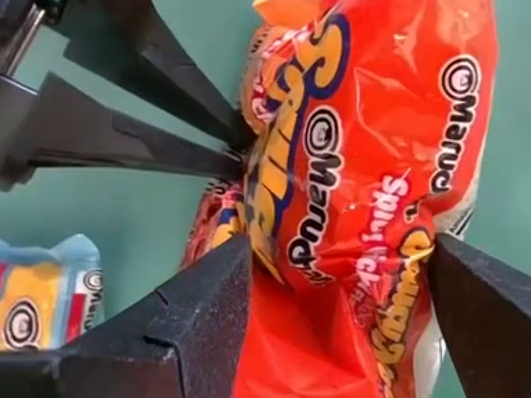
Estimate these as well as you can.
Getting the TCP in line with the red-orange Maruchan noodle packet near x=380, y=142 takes 0.2 inches right and 1.2 inches up.
